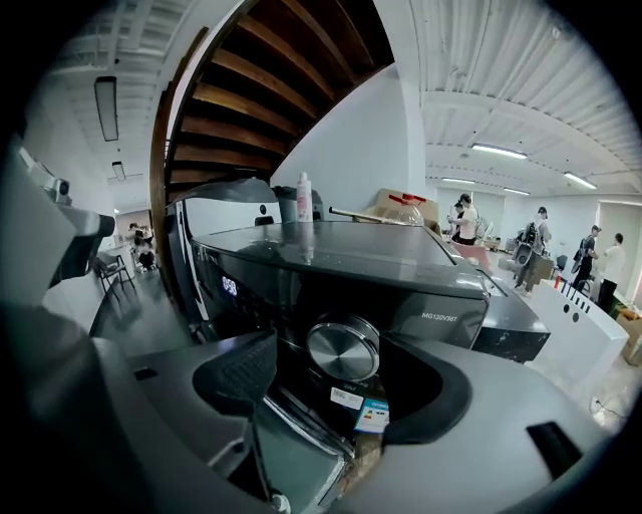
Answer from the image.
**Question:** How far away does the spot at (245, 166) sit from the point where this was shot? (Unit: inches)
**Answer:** Around 56.0 in.

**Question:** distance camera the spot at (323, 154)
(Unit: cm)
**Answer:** Around 145.6 cm.

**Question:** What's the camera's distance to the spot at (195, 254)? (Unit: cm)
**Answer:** Around 32.3 cm.

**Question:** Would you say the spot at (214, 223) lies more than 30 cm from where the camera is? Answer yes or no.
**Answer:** Yes.

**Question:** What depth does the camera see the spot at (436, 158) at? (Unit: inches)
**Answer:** Around 122.7 in.

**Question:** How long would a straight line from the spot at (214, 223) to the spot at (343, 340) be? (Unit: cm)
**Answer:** Around 71.7 cm.

